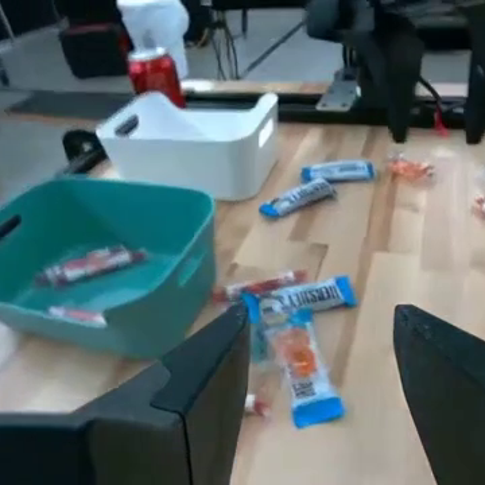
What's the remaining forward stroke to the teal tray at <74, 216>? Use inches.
It's 13 inches.
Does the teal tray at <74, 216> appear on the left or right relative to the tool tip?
The teal tray at <74, 216>? left.
